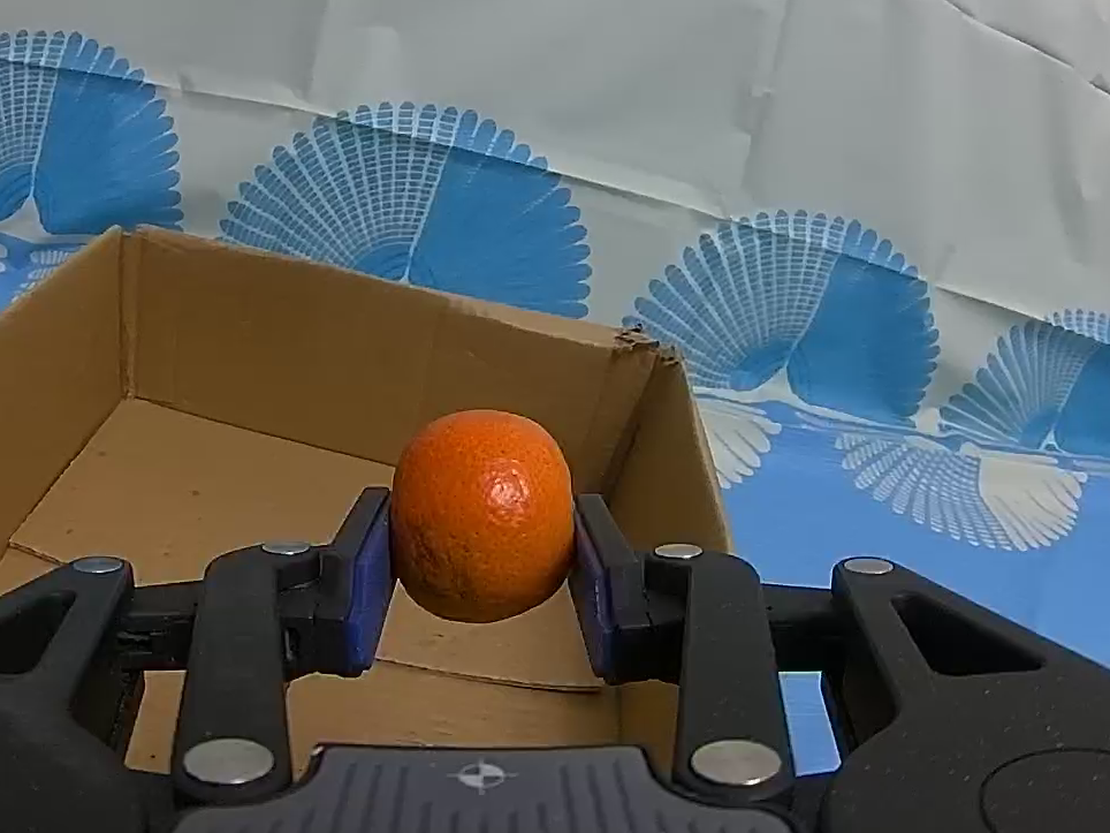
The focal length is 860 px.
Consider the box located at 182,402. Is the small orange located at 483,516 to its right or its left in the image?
right
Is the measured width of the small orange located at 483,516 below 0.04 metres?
yep
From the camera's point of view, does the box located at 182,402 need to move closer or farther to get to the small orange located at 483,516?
closer
